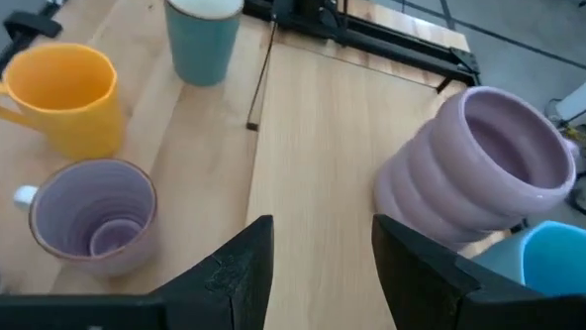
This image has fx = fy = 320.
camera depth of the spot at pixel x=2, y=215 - 12.3in
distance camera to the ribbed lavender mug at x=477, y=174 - 6.8in
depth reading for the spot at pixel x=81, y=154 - 13.7in
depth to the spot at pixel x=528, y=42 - 113.1in
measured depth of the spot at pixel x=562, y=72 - 108.7in
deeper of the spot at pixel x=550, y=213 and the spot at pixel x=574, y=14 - the spot at pixel x=574, y=14
